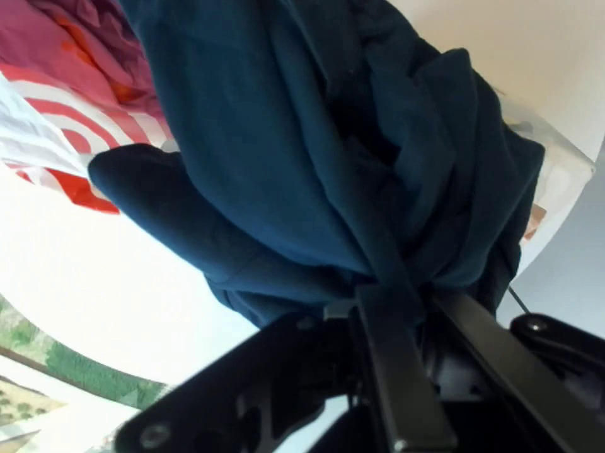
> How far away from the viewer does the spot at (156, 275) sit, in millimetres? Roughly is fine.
776
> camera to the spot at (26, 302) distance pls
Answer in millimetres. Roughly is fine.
761
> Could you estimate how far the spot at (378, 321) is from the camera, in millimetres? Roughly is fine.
115
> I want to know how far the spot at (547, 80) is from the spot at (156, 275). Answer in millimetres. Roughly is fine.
685
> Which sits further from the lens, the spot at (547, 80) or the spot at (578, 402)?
spot at (547, 80)
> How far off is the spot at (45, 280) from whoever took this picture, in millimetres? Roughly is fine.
738
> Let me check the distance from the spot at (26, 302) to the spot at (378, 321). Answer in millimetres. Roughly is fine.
807
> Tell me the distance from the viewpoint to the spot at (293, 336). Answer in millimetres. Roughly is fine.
113
